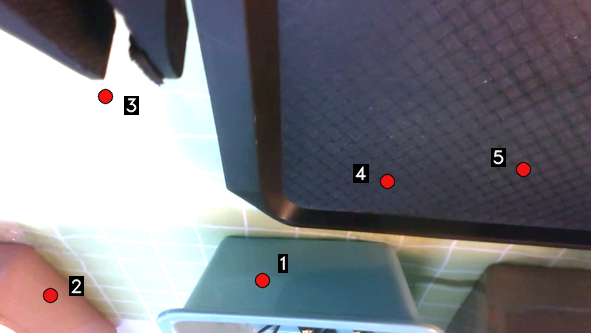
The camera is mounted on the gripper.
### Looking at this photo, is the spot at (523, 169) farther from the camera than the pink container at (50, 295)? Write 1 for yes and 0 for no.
0

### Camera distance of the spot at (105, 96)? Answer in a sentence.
It's about 11.0 inches away.

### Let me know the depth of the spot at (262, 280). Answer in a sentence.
It's 13.7 inches away.

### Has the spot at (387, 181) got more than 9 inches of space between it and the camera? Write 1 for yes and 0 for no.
1

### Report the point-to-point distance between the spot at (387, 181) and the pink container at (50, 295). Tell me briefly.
approx 15.2 inches

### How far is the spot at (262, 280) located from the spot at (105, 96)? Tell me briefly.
Roughly 7.4 inches in a straight line.

